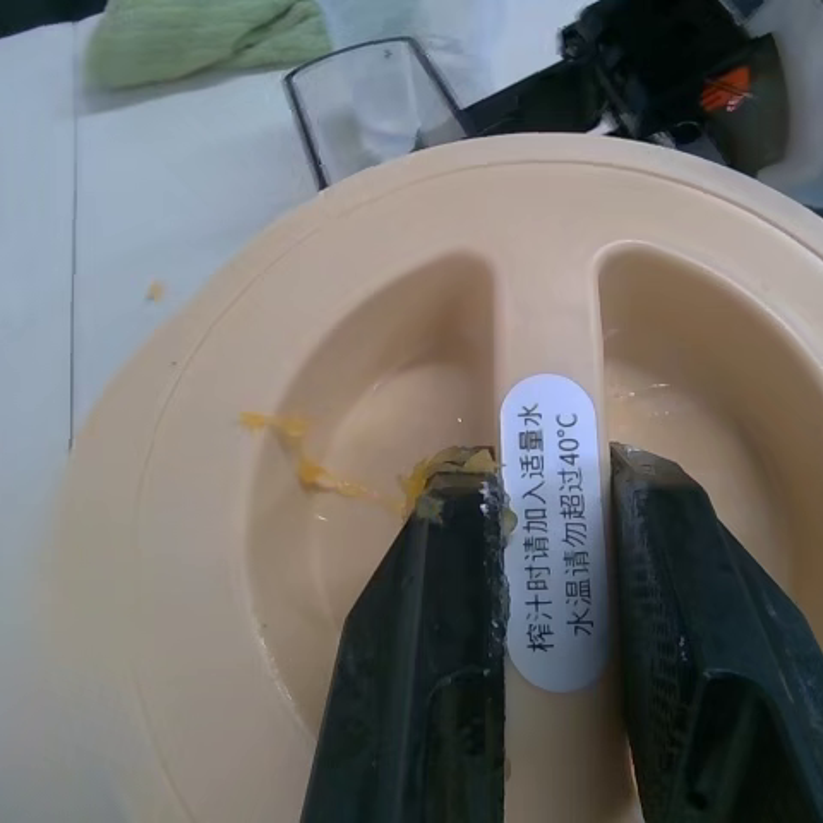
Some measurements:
Operator: What is the real-world size of the white label at [549, 532] at its longest? No need to be exact. Don't use digits.
Robot: Four centimetres
Operator: depth from camera for the cream lid at [792, 429]
No need to be exact. Don't use digits.
Robot: Eleven centimetres
Operator: Estimate the camera's range to the white label at [549, 532]. No need to be exact. Don't use digits.
Robot: Nine centimetres
Operator: The white label at [549, 532]: how wide? No need to be exact. Don't use digits.
Robot: One centimetre
Operator: distance from camera to the central ridge at [546, 328]? No need to be exact. Don't use digits.
Robot: Ten centimetres
